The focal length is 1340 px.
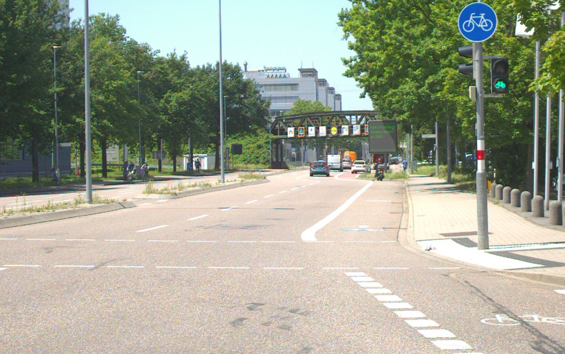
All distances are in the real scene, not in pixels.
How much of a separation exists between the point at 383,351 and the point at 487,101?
34.3 metres

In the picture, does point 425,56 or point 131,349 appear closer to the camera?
point 131,349

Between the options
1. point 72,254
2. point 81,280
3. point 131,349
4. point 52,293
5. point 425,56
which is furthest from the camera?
point 425,56

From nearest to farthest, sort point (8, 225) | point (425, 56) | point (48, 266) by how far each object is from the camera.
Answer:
point (48, 266), point (8, 225), point (425, 56)

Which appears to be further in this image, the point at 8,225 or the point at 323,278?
the point at 8,225

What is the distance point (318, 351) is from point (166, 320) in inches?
92.8

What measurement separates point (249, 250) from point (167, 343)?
1039 cm

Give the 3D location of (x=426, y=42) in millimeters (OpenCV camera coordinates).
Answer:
(5486, -5085, 51087)

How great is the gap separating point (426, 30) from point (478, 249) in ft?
105

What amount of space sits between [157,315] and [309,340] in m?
2.18

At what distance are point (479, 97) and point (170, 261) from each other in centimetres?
2799

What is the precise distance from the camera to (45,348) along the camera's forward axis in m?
10.3

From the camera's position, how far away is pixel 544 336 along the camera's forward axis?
11.0m

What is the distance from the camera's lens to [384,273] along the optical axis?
1687 centimetres

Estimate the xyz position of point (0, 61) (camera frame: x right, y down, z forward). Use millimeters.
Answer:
(-16411, -6679, 77608)

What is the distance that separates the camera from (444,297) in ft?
46.3

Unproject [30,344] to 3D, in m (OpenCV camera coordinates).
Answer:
(-2.00, 1.32, 10.61)

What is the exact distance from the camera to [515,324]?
11.8 metres

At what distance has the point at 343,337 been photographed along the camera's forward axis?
11.0m

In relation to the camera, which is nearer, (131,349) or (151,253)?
(131,349)

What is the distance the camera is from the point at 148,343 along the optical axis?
1066 cm

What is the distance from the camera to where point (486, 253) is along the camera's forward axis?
19.9 m

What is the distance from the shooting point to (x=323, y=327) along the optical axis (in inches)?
459
